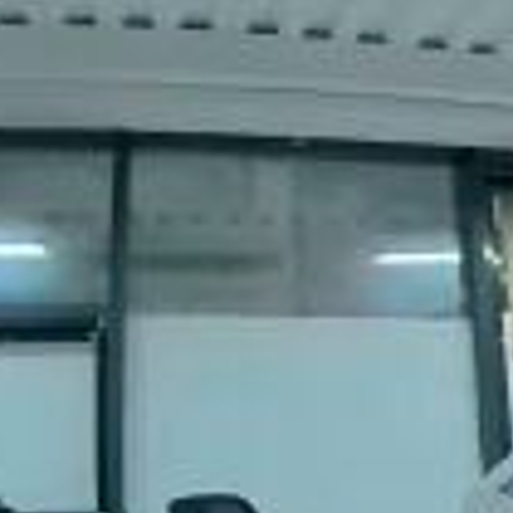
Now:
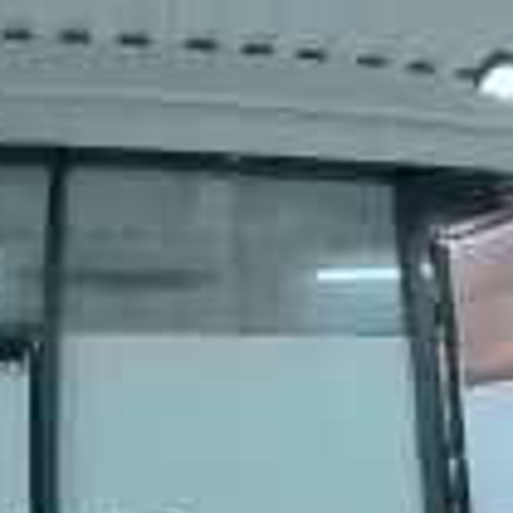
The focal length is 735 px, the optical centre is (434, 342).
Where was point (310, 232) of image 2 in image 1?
[370, 214]
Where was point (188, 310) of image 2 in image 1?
[249, 292]
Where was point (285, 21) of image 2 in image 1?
[346, 5]
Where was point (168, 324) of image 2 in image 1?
[230, 306]
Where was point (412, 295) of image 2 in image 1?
[473, 277]
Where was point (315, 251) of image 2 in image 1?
[375, 234]
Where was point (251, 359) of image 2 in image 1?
[314, 340]
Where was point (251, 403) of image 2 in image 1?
[313, 383]
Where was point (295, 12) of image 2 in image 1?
out of view
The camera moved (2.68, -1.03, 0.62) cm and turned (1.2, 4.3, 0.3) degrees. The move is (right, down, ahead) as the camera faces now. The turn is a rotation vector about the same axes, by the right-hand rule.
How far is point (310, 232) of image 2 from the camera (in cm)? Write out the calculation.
In image 1: (370, 214)
Lens distortion: small
Corrected for the turn = (370, 214) rotated by (-1.2, -4.3, -0.3) degrees = (314, 229)
Parallax in x = 314 - 310 = 4 px, too small to triangulate
Depth by eye ≈ 338.9 cm
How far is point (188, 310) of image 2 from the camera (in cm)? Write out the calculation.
In image 1: (249, 292)
Lens distortion: too large to triangulate
Depth by eye ≈ 310.5 cm
